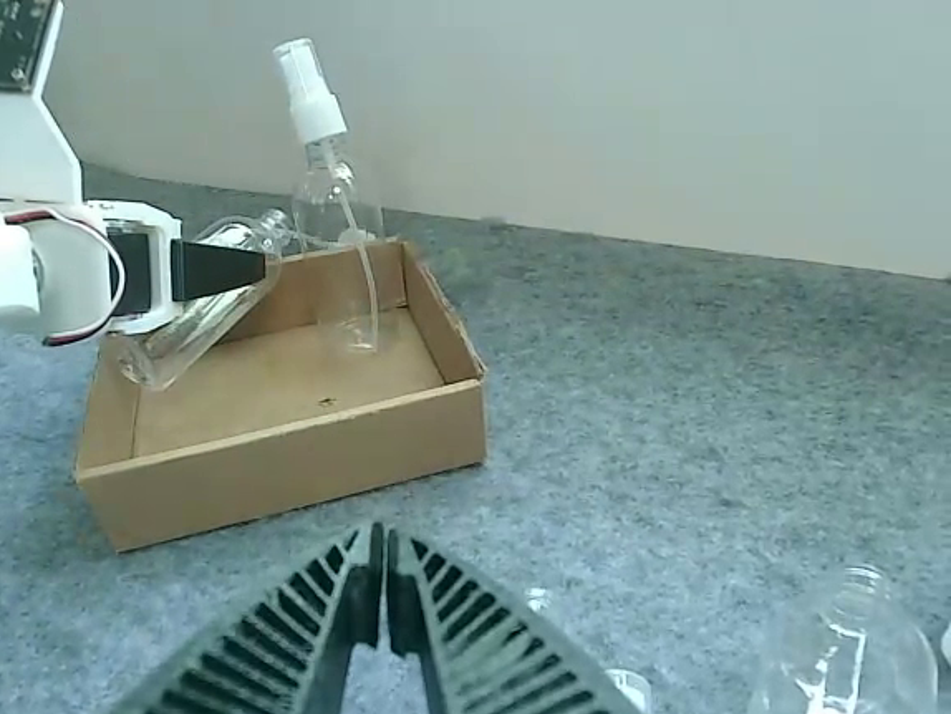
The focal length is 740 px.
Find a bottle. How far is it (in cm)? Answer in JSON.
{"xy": [842, 713], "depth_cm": 21.2}
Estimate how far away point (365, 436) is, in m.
0.282
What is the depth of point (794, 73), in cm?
37.6
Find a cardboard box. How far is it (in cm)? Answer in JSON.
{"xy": [179, 454], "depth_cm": 26.7}
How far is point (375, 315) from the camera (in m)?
0.397
